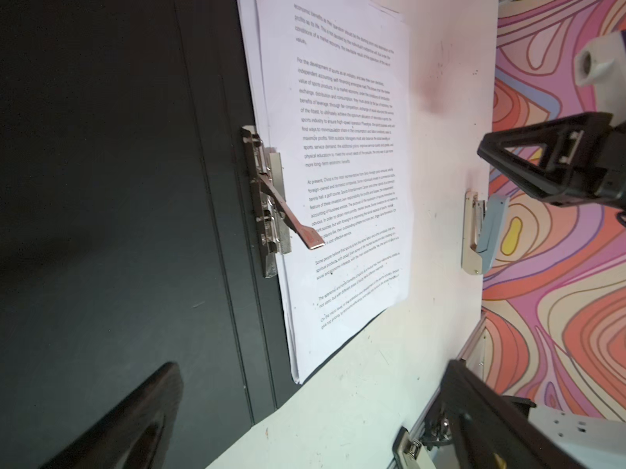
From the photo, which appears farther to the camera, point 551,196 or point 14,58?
point 551,196

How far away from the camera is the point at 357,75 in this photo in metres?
0.246

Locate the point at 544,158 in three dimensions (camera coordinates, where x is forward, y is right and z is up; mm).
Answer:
(263, 228, 70)

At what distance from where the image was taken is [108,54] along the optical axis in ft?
0.386

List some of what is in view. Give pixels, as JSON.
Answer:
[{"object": "shiny metal clip", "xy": [270, 203]}]

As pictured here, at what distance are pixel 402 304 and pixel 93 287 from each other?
1.122 ft

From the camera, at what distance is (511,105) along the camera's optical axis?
2.034 feet

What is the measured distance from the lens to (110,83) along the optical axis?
11.9cm

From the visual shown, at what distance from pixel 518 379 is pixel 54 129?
99.6cm

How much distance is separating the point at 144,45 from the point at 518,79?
76.6cm

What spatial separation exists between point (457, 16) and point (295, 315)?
477 millimetres

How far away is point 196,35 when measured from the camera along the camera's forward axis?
0.470ft

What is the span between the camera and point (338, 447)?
290 mm

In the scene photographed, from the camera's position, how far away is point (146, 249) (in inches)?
5.40

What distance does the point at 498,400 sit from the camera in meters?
0.076

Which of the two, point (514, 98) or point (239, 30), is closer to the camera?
point (239, 30)

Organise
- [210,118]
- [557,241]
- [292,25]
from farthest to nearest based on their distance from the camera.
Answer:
[557,241]
[292,25]
[210,118]

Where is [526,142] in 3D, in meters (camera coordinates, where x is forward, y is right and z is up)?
(0.270, 0.217, 0.087)
